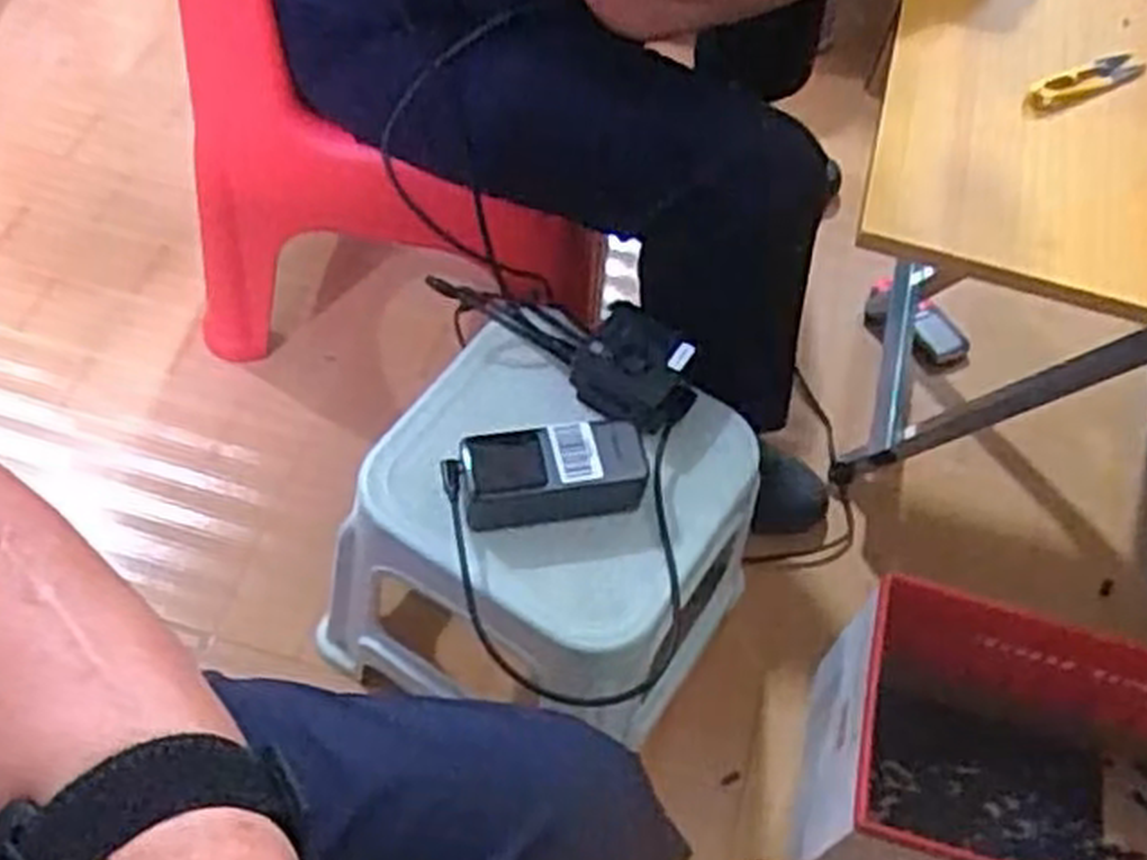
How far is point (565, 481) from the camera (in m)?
0.795
